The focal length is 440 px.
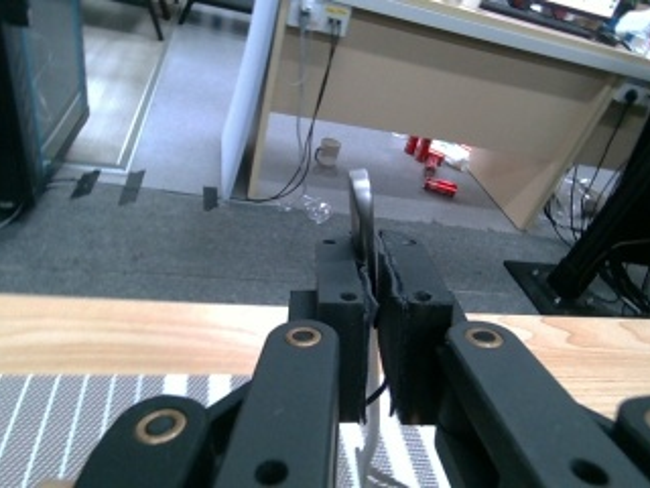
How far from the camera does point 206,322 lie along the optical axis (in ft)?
0.88

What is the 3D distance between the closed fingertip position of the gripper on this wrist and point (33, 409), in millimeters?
184

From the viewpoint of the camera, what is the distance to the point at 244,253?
1335mm

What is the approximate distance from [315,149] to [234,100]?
434 millimetres

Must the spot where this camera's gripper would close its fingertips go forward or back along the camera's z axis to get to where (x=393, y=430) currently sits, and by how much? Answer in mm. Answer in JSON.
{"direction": "forward", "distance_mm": 126}

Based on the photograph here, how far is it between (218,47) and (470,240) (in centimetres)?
213.5

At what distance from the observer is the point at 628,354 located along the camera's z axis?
0.34 m

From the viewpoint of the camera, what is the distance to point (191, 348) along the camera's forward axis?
0.25m

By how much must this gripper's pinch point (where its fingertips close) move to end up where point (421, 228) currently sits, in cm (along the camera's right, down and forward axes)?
(36.1, -6.6, 158.5)

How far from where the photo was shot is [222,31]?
3.16 meters

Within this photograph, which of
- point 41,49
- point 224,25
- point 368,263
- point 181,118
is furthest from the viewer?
point 224,25

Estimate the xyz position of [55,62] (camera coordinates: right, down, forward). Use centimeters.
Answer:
(-79.4, -53.7, 129.2)

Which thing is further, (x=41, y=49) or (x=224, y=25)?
(x=224, y=25)

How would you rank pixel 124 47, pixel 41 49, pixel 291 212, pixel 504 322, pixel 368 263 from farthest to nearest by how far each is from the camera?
pixel 124 47, pixel 291 212, pixel 41 49, pixel 504 322, pixel 368 263

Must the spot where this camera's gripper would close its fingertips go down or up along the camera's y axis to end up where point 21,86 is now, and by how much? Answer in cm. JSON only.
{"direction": "up", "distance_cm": 37.0}

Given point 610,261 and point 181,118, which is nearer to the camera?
point 610,261

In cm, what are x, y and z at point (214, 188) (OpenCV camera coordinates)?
(-39.5, -20.0, 157.7)

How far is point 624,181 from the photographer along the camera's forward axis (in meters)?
1.32

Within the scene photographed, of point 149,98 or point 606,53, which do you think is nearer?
point 606,53

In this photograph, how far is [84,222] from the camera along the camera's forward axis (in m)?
1.27

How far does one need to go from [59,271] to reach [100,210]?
0.28 m

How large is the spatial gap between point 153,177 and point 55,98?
14.49 inches

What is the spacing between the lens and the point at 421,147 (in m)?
2.23

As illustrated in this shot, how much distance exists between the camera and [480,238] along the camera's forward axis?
69.04 inches

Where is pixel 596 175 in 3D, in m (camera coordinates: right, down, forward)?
(1.220, -0.306, 1.968)

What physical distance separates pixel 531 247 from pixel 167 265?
1405 mm

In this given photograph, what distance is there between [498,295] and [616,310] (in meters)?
0.44
